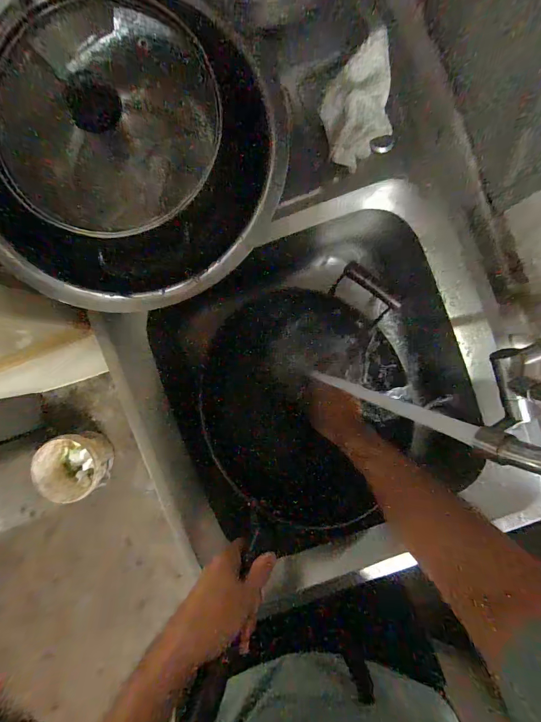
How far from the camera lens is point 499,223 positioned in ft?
1.375

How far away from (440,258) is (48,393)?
1.343m

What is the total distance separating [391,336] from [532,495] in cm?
30.4

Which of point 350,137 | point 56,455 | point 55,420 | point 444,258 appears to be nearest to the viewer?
point 350,137

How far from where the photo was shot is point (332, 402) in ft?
1.690

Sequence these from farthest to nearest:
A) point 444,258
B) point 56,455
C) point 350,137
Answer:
point 56,455, point 444,258, point 350,137

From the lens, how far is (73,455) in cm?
116.8

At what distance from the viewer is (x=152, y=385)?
46.9 centimetres

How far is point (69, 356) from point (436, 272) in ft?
3.783

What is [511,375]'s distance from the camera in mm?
350

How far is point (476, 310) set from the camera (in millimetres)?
443

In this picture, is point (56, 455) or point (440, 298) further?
point (56, 455)

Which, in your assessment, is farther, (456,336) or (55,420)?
(55,420)

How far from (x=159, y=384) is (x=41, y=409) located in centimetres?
102.0

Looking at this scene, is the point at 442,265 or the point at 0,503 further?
the point at 0,503

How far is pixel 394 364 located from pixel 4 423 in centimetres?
119.6

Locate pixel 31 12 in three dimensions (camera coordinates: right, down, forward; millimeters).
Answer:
(-229, -333, 325)

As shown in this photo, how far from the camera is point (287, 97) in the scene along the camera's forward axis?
1.395ft

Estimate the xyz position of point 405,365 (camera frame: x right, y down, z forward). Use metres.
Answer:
(0.236, 0.008, 0.592)

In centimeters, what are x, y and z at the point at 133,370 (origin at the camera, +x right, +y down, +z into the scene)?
(-18.3, 1.3, 45.3)

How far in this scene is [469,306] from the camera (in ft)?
1.465

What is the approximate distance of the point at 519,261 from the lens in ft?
1.341

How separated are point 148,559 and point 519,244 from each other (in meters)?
1.465
